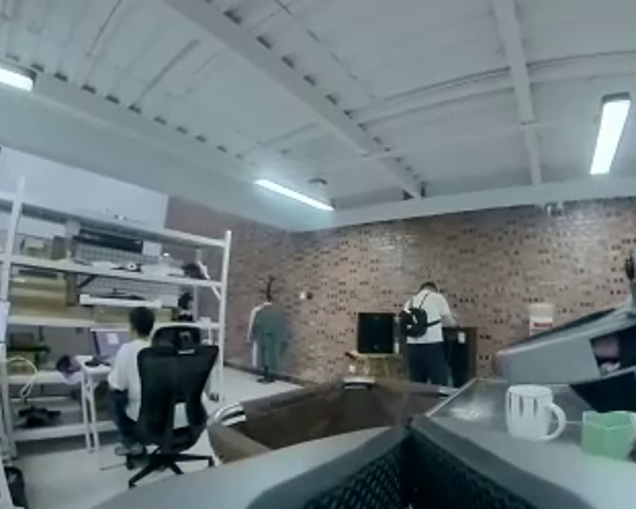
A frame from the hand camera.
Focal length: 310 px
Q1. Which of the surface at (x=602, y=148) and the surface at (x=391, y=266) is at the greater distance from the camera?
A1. the surface at (x=391, y=266)

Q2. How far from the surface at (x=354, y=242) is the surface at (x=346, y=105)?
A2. roughly 7.2 feet

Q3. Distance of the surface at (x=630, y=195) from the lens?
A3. Looks like 7.0 feet.

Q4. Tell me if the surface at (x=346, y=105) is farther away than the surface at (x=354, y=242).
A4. no

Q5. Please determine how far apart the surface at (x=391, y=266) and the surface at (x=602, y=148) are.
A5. Looks like 9.0 feet.

